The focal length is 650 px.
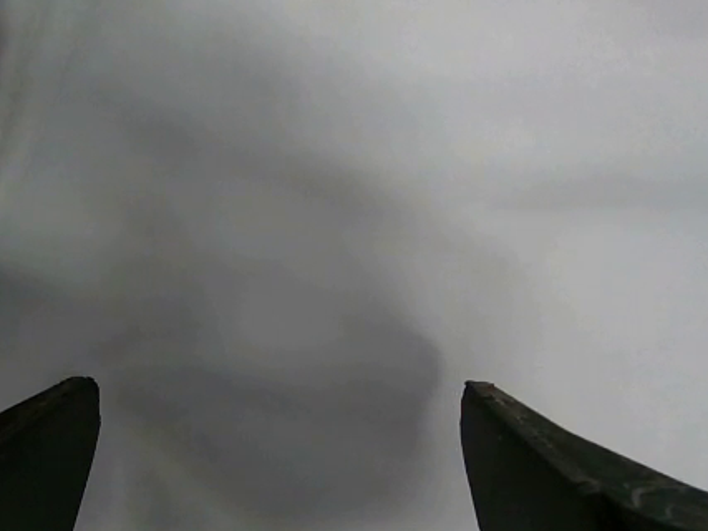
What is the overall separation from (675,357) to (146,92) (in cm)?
14.9

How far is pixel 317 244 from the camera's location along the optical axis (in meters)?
0.154

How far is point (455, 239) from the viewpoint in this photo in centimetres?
16.0

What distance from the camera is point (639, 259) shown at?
0.556ft

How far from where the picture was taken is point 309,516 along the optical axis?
0.174 m

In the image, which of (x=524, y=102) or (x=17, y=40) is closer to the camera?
(x=17, y=40)

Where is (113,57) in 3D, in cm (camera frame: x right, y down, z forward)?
(-5.0, -4.3, 13.6)

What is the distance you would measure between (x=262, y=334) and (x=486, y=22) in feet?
0.283

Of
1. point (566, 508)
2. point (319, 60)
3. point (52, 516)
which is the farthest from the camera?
point (319, 60)

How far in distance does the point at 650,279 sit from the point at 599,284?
0.045ft

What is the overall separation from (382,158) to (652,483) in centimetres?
8.9

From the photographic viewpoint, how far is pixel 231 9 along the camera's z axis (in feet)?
0.451

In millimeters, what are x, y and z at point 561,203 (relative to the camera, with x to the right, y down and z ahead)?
(49, -15, 162)

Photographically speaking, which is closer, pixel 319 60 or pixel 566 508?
pixel 566 508

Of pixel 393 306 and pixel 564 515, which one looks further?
pixel 393 306

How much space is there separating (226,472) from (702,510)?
119 mm

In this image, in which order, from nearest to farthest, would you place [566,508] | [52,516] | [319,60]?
[566,508] → [52,516] → [319,60]

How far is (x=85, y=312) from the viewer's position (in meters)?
0.148

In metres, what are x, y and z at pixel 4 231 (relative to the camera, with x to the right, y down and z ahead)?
(-0.078, -0.008, 0.141)

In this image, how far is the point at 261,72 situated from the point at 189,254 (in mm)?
43

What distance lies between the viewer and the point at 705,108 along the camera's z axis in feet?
0.530

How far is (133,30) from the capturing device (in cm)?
13.5

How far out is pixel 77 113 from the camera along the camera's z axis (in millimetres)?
137
